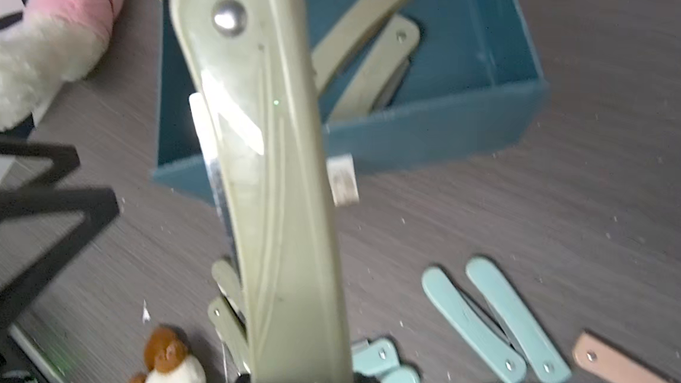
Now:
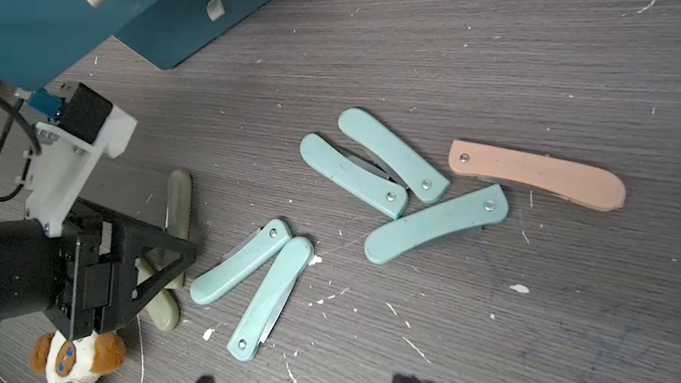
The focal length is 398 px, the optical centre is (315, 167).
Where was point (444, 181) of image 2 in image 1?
[566, 370]
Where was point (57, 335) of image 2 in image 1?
[152, 380]
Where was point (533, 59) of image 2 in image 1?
[675, 278]
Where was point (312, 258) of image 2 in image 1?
out of view
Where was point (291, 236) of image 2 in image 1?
[400, 362]
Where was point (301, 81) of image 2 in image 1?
[429, 203]
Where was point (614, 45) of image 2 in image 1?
out of view
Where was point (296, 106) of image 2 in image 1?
[421, 228]
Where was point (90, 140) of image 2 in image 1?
hidden
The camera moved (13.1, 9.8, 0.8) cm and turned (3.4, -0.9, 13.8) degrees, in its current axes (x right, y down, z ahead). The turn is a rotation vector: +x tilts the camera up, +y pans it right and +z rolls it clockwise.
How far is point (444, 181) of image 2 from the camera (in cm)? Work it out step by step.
Match in image 1: (566, 370)
Lens distortion: small, but non-square pixels can throw off triangulation
Estimated depth: about 27.3 cm
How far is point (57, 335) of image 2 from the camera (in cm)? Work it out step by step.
Match in image 1: (152, 380)
Lens distortion: small, but non-square pixels can throw off triangulation
Estimated depth: about 34.6 cm
